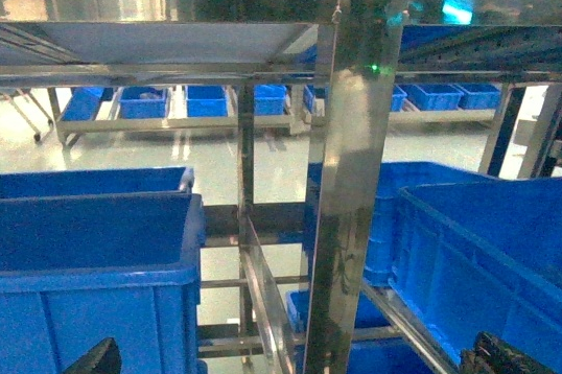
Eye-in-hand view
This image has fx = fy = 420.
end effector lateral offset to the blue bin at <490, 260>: right by 23.2 cm
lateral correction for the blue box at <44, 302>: left
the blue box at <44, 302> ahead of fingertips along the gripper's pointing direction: 22.5 cm
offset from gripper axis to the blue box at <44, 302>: left by 19.9 cm, down by 16.3 cm
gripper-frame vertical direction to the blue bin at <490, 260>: down
